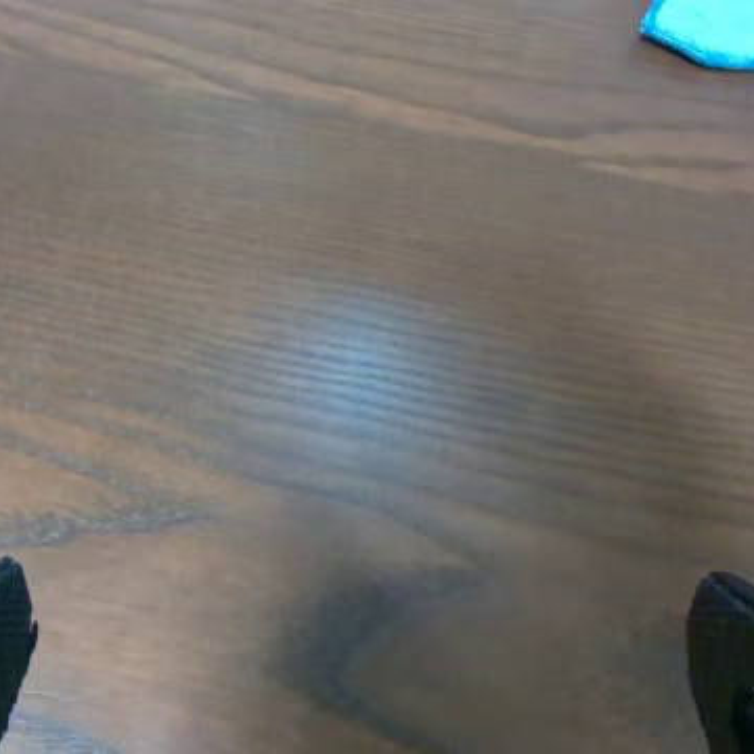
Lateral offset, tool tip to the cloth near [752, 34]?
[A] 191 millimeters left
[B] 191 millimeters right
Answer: [B] 191 millimeters right
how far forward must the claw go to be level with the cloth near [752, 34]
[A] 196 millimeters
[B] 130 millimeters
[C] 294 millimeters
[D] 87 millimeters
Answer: [C] 294 millimeters
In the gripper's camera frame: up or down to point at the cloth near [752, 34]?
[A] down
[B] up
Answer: [B] up
